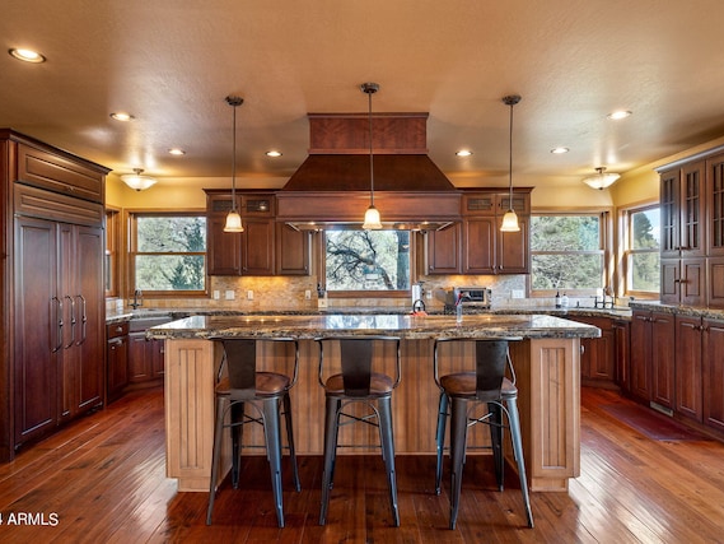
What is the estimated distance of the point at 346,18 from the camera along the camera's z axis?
2175 millimetres

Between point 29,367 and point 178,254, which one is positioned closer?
point 29,367

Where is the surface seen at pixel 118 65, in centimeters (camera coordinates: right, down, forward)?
(-149, -126, 270)

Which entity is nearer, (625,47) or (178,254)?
(625,47)

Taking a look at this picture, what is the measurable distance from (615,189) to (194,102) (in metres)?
5.36

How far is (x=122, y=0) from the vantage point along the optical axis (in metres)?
2.07

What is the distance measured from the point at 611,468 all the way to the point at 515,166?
356cm

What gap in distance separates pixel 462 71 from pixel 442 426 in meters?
2.24

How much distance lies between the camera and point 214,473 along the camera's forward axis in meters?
2.39

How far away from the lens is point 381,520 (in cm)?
236

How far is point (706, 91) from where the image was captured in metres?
3.01

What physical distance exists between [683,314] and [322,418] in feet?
10.6

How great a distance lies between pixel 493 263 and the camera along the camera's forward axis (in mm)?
5563

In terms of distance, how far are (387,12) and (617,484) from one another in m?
3.08

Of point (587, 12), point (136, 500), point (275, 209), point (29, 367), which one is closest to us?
point (587, 12)

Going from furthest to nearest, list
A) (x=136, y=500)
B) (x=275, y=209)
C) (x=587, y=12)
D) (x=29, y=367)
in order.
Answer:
(x=275, y=209)
(x=29, y=367)
(x=136, y=500)
(x=587, y=12)

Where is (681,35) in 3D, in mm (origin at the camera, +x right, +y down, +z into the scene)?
(1730, -1281, 2299)

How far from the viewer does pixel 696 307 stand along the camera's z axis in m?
3.70

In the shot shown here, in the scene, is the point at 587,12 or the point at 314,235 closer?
the point at 587,12

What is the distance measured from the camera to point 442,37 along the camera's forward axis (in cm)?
235

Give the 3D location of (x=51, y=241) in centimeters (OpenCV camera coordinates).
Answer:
(-254, -25, 362)

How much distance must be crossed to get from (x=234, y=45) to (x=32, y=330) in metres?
2.70

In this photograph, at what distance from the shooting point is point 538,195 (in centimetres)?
602
